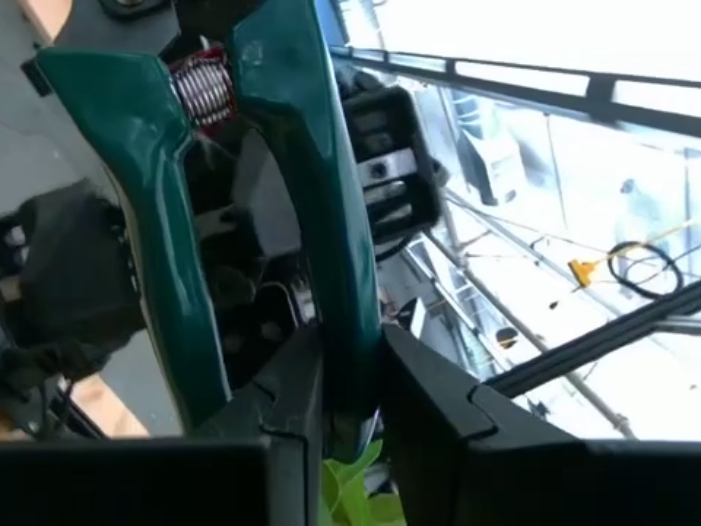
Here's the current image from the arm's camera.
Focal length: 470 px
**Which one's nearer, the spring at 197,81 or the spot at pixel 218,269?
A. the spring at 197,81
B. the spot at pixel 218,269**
A

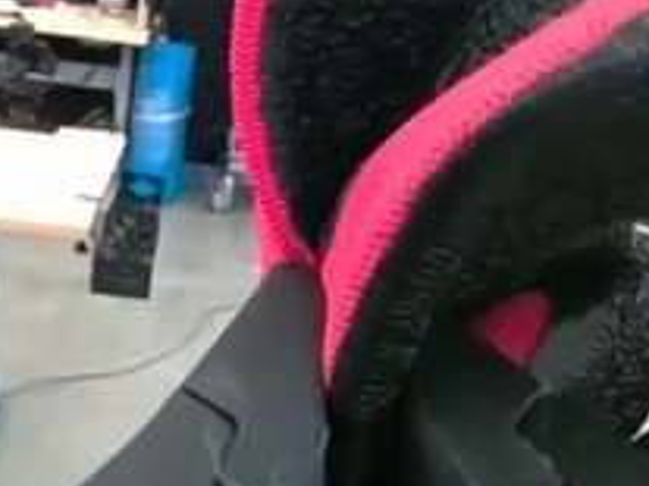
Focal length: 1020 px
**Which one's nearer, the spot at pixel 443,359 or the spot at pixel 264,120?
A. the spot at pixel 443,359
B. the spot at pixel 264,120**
A

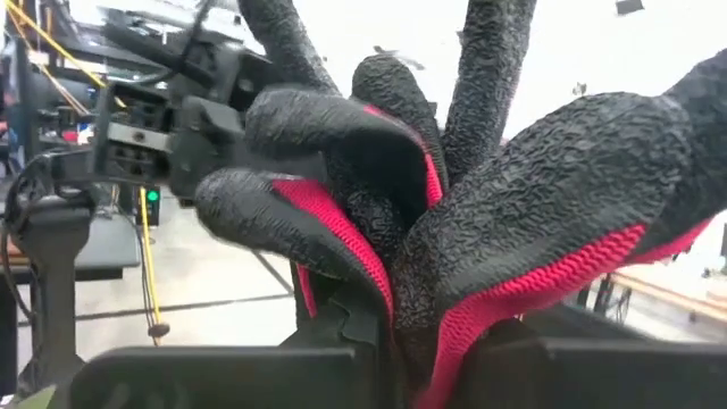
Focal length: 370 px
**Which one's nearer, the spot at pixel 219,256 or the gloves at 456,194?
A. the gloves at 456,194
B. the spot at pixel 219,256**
A

